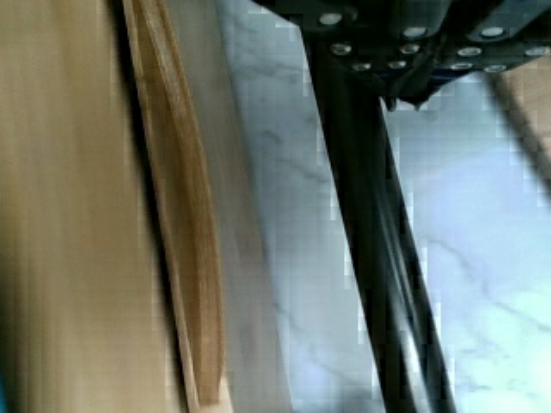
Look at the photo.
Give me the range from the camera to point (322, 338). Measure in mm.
248 mm
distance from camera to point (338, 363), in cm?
24.6 cm
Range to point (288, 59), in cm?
26.2 cm
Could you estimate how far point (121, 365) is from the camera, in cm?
13.4 cm
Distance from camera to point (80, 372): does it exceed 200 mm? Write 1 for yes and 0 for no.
0
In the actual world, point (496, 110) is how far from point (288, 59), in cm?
10.3 cm
